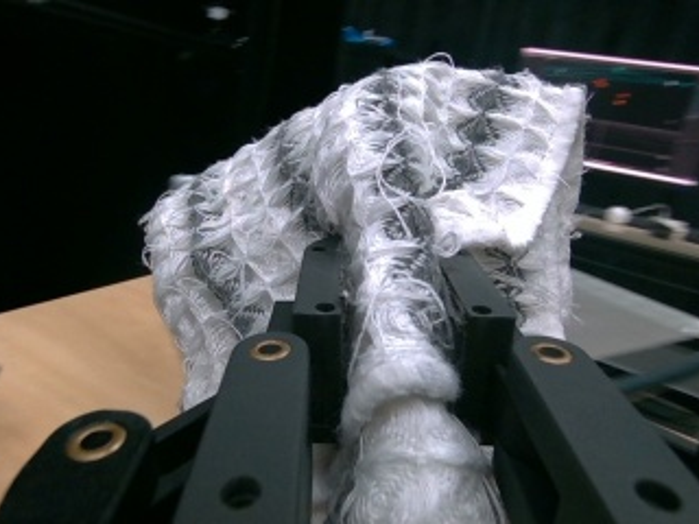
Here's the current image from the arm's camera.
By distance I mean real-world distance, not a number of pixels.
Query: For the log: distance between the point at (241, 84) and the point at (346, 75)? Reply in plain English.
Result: Looks like 45.2 centimeters.
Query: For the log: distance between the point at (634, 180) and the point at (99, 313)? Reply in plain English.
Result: Looks like 157.7 centimeters.
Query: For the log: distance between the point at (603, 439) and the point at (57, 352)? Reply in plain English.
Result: Looks like 57.3 centimeters.
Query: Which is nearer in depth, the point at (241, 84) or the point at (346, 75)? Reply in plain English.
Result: Pretty sure it's the point at (241, 84).
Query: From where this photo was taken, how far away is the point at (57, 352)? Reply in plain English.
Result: Roughly 50.6 centimeters from the viewpoint.
